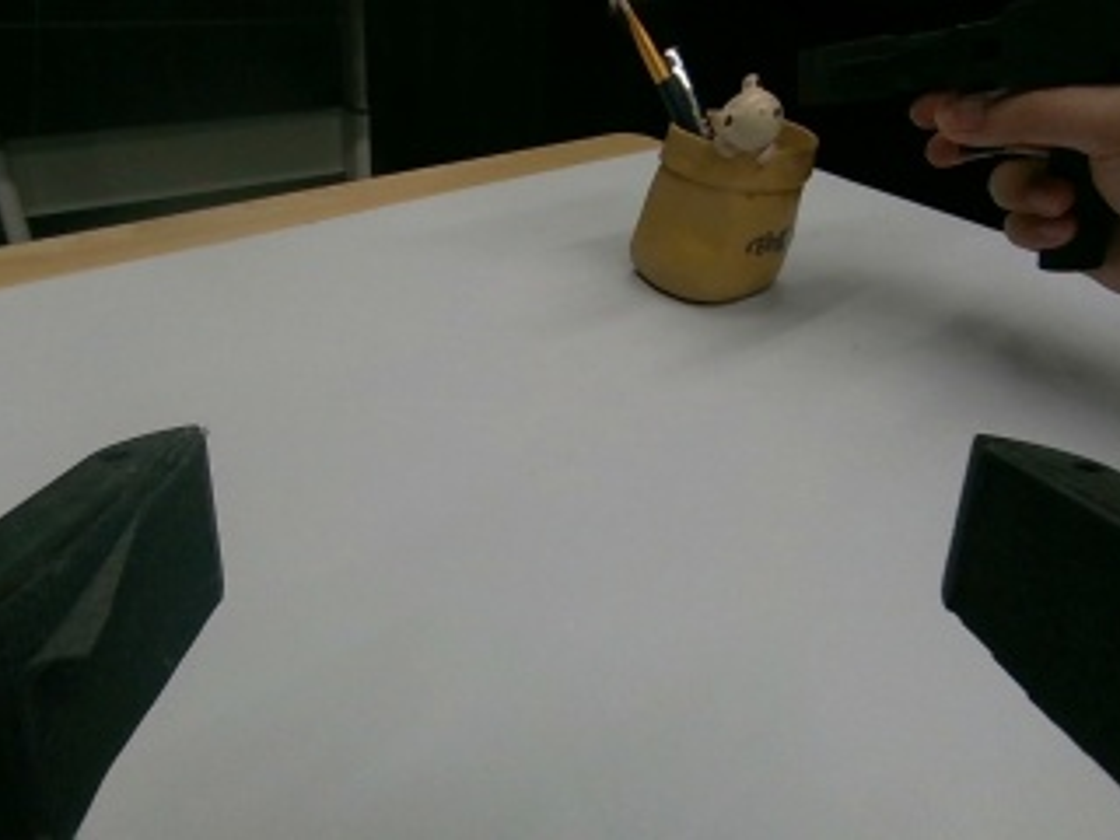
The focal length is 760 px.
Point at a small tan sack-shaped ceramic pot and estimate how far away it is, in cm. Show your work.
Position in the image: (719, 218)
Opposite edges: (653, 184), (793, 230)
Size in the image = √((793 − 653)² + (230 − 184)²) = 147 px
Actual size ≈ 7.3 cm
Depth = focal length × actual size / size in the image = 760 × 7.3 / 147 = 37.7 cm
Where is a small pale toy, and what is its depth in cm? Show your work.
Position in the image: (747, 120)
Opposite edges: (729, 103), (771, 150)
Size in the image = √((771 − 729)² + (150 − 103)²) = 63 px
Actual size ≈ 2.8 cm
Depth = focal length × actual size / size in the image = 760 × 2.8 / 63 = 33.8 cm
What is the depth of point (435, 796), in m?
0.17
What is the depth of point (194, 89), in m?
1.55
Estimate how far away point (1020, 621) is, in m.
0.08
